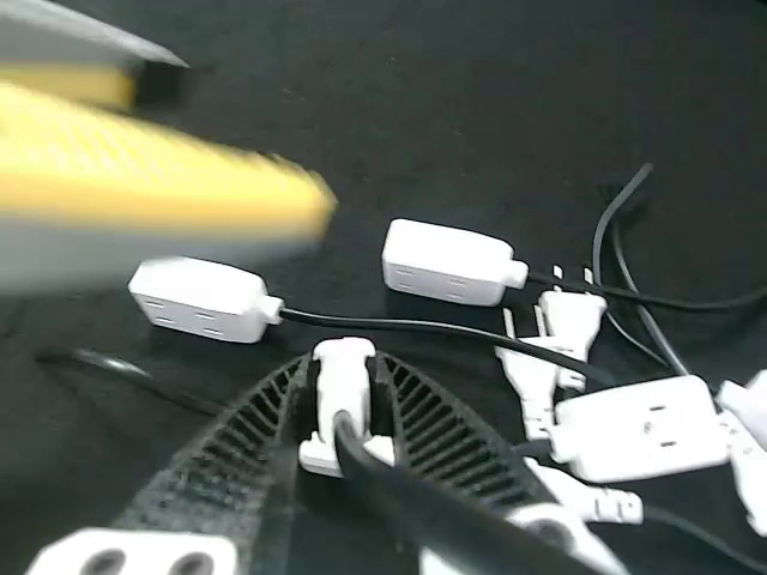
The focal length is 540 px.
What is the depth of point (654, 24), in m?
0.320
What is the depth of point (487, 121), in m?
0.283
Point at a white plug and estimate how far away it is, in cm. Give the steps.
Position in the image: (459, 266)
Edge pixels: (382, 250), (525, 279)
Size in the image = sqrt((525 - 382)^2 + (279 - 250)^2) = 146 px
True size: about 5.7 cm
Depth = focal length * true size / size in the image = 540 * 5.7 / 146 = 21.1 cm
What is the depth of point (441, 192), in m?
0.260
